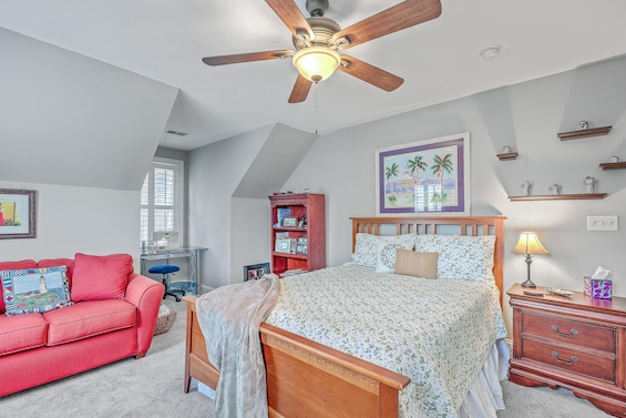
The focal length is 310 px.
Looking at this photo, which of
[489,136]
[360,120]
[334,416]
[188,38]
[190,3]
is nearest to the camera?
[334,416]

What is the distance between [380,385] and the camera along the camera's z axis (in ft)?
3.84

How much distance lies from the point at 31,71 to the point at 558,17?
3.95 metres

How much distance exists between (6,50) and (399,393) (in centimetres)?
352

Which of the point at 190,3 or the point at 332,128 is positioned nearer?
the point at 190,3

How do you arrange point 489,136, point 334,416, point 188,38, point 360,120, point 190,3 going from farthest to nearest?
point 360,120, point 489,136, point 188,38, point 190,3, point 334,416

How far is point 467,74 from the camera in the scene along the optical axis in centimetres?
280

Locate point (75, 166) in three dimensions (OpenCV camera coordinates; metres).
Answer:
(-2.76, -0.49, 3.51)

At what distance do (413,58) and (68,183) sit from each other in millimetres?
4046

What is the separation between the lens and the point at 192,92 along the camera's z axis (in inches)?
125

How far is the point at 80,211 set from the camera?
375 cm

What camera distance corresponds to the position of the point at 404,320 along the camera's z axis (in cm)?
168

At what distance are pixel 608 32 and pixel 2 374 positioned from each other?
4854 mm

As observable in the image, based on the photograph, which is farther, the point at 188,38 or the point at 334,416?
the point at 188,38

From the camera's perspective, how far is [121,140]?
3477 mm

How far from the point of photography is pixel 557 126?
2802 mm

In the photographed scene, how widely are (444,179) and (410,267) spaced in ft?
3.68

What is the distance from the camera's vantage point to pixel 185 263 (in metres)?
5.48

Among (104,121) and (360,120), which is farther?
(360,120)

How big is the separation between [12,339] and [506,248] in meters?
4.17

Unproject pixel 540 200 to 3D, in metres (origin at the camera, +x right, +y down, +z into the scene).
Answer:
(2.06, -0.07, 2.83)

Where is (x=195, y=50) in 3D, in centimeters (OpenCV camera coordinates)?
(-91, -122, 237)

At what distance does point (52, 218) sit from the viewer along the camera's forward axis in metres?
3.55
